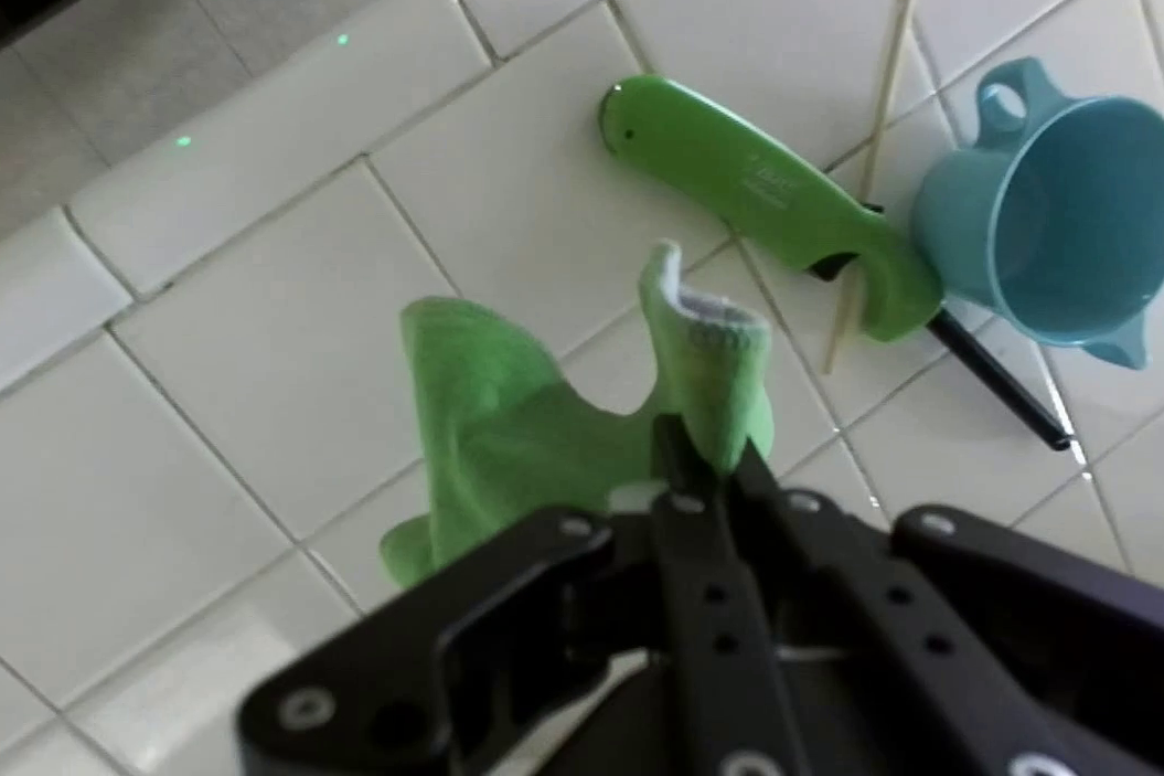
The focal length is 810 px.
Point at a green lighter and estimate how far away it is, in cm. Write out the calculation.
Location: (751, 180)
Edge pixels: (746, 238), (801, 159)
Size in pixels = √((801 − 746)² + (238 − 159)²) = 96 px
True size ≈ 3.7 cm
Distance from the camera = focal length × true size ÷ size in pixels = 810 × 3.7 ÷ 96 = 31.2 cm
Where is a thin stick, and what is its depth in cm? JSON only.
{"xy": [885, 114], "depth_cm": 34.9}
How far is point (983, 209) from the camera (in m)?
0.317
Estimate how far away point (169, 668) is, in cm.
32.5
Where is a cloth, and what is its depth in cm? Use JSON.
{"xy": [508, 411], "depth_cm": 18.6}
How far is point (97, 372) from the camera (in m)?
0.294
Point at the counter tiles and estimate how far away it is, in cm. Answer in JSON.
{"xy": [211, 456], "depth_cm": 31.0}
